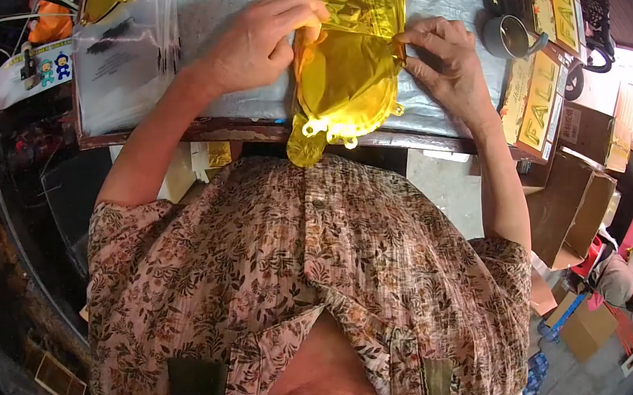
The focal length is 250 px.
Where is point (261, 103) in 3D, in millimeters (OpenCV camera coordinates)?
(-69, -116, 285)

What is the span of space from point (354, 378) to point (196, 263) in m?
0.167

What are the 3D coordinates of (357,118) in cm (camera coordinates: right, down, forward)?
(4.7, -8.9, 26.6)

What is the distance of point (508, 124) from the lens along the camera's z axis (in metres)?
0.286

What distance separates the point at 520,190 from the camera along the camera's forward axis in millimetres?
252

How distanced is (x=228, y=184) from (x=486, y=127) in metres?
0.343

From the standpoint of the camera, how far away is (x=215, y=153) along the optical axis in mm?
927

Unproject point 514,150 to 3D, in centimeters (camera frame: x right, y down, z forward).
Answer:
(32.3, -7.1, 30.2)

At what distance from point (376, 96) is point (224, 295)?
255 mm

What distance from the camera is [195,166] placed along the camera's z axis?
957 millimetres

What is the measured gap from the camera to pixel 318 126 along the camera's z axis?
259 millimetres

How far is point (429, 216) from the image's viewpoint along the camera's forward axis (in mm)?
298

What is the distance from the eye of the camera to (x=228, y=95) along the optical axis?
0.932 feet

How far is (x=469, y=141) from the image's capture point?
29.9 centimetres

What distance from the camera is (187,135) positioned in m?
0.290
